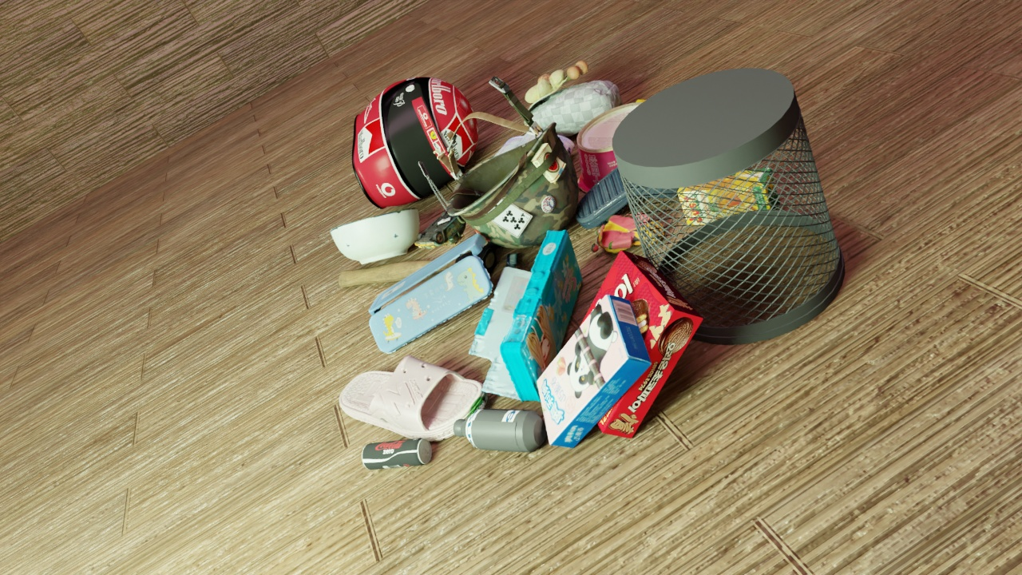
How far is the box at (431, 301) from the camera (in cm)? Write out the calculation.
Edges: (369, 327), (493, 255)
Physical span: about 20.6 cm
Span in the image = sqrt((493 - 369)^2 + (327 - 255)^2) = 143 px
Focal length: about 730 px
Depth = focal length * physical span / span in the image = 730 * 20.6 / 143 = 105.2 cm
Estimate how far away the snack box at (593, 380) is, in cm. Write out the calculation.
Edges: (635, 318), (547, 435)
Physical span: about 15.4 cm
Span in the image = sqrt((635 - 547)^2 + (435 - 318)^2) = 146 px
Depth = focal length * physical span / span in the image = 730 * 15.4 / 146 = 77.0 cm
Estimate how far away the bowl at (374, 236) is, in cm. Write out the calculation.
Edges: (335, 244), (419, 223)
Physical span: about 14.9 cm
Span in the image = sqrt((419 - 335)^2 + (244 - 223)^2) = 87 px
Depth = focal length * physical span / span in the image = 730 * 14.9 / 87 = 125.0 cm
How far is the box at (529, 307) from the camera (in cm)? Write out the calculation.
Edges: (565, 230), (492, 393)
Physical span: about 22.8 cm
Span in the image = sqrt((565 - 492)^2 + (393 - 230)^2) = 179 px
Depth = focal length * physical span / span in the image = 730 * 22.8 / 179 = 93.0 cm
